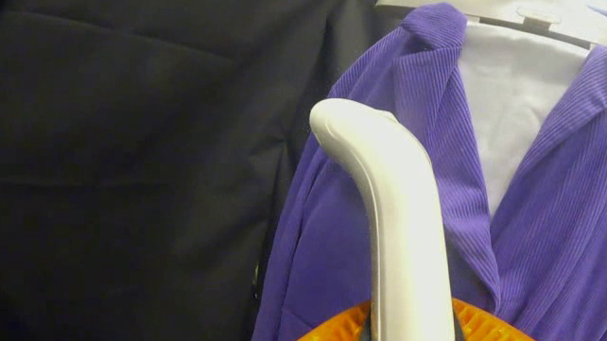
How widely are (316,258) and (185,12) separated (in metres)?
0.70

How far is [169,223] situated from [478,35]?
774 millimetres

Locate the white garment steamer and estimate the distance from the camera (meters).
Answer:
(403,240), 0.113 meters

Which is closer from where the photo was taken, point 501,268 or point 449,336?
point 449,336

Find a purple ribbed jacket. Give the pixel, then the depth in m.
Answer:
[581,213], 0.166 m

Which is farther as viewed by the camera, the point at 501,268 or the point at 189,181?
the point at 189,181

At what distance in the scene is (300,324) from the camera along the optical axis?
0.945ft

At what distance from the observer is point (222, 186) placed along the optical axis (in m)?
0.80

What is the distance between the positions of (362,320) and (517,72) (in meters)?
0.27

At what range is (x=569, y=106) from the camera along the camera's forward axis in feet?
0.56

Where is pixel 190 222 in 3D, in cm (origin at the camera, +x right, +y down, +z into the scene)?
(-30.3, 14.8, 76.4)

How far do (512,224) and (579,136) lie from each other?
0.337 feet

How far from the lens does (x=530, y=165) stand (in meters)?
0.19

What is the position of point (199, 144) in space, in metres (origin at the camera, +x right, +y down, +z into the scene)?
(-0.269, -0.070, 0.752)

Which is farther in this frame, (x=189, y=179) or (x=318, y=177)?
(x=189, y=179)

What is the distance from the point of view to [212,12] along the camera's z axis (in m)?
0.68

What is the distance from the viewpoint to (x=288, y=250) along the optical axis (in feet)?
1.02

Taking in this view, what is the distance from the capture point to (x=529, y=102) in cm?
21.1

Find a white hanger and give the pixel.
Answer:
(545, 0)

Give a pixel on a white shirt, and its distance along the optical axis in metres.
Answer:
(515, 100), 0.219 metres

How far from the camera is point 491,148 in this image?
0.737 feet
